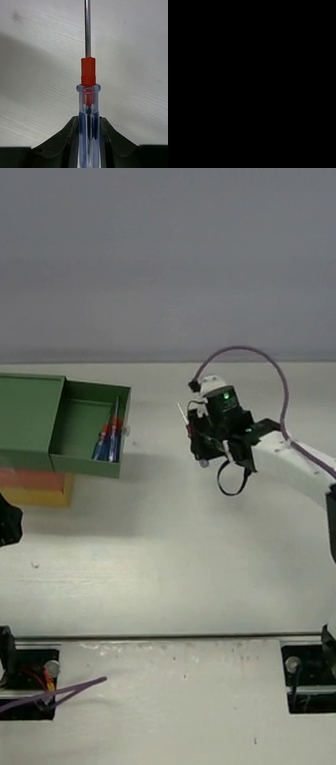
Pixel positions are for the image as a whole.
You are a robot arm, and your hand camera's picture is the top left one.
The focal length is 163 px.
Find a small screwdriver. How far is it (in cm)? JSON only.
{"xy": [88, 74], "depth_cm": 13.1}
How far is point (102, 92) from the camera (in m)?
0.197
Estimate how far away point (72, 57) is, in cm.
19.5
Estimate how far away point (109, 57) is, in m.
0.192
